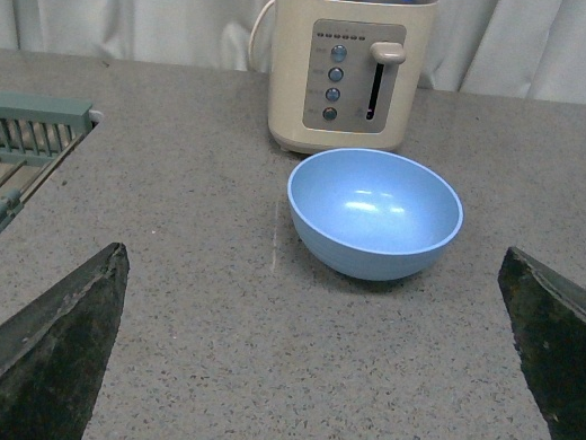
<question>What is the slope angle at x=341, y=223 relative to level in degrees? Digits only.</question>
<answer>14</answer>
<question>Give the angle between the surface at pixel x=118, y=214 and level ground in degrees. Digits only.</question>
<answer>0</answer>
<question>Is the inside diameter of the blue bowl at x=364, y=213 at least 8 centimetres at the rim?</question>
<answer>Yes.</answer>
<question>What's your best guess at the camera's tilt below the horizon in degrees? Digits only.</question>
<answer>38</answer>
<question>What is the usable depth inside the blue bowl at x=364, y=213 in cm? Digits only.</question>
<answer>5</answer>
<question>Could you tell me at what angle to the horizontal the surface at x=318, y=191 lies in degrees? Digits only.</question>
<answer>61</answer>
